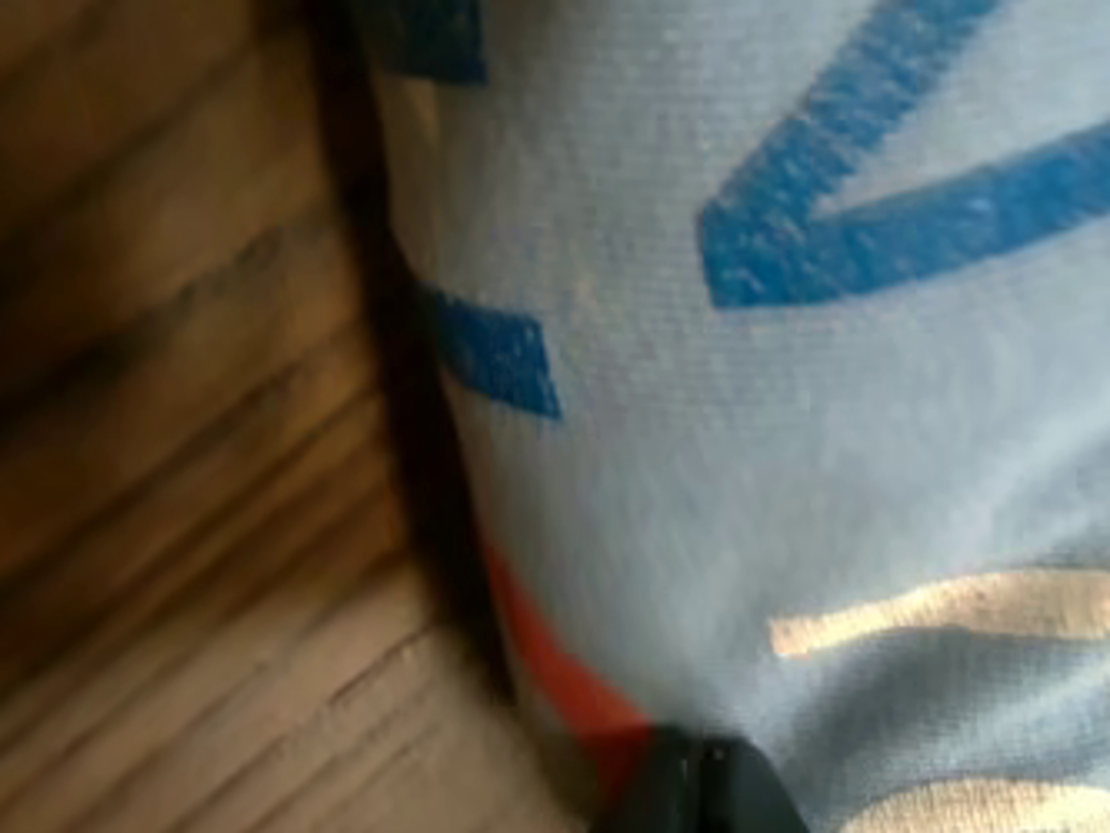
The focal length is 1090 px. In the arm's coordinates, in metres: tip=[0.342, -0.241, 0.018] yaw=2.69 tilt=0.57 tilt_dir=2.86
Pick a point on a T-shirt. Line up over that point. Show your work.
T-shirt: pixel (1018, 401)
Where the gripper would land: (561, 636)
Gap right in the picture ≈ 0.030 m
Gap up in the picture ≈ 0.032 m
Picture right, in the arm's axes = (cos(yaw), sin(yaw)) = (cos(2.69), sin(2.69)) = (-0.900, 0.436)
Picture up, in the arm's axes = (-sin(yaw), cos(yaw)) = (-0.436, -0.900)
Move = gap right × picture right + gap up × picture up = 0.030 × (-0.900, 0.436) + 0.032 × (-0.436, -0.900) = (-0.041, -0.016) m
Goal = tip + move = (0.342, -0.241) + (-0.041, -0.016) = (0.301, -0.257) m
Length of the move = √((-0.041)² + (-0.016)²) = 0.044 m
Lined up already (within 0.02 m)? 0.044 ≥ 0.02, so no
